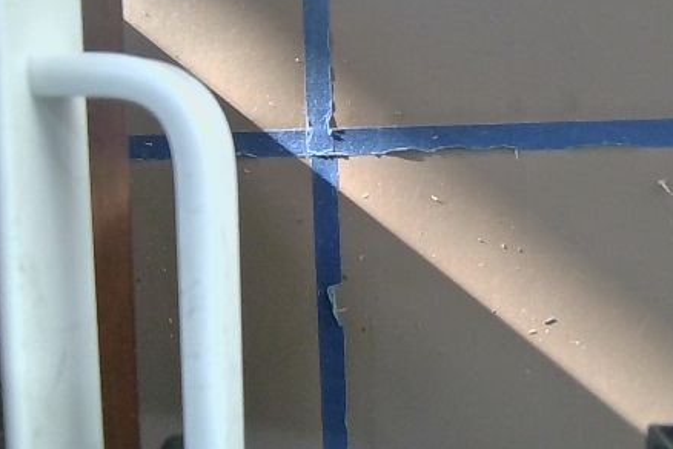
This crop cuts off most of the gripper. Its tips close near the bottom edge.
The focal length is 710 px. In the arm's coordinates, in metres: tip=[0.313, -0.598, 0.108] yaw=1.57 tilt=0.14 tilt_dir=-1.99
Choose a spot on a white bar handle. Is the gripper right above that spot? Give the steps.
White bar handle: pixel (208, 274)
Spot straight below the gripper: (442, 327)
Gap right in the image ≈ -0.032 m
Gap up in the image ≈ 0.046 m
Image right, in the arm's axes = (cos(yaw), sin(yaw)) = (cos(1.57), sin(1.57)) = (0.001, 1.000)
Image up, in the arm's axes = (-sin(yaw), cos(yaw)) = (-1.000, 0.001)
Move = gap right * image right + gap up * image up = -0.032 * (0.001, 1.000) + 0.046 * (-1.000, 0.001) = (-0.046, -0.032) m
Goal = tip + move = (0.313, -0.598) + (-0.046, -0.032) = (0.267, -0.630) m
Distance to move = sqrt((-0.046)^2 + (-0.032)^2) = 0.056 m
Lined up (within 0.02 m)? 0.056 >= 0.02, so no
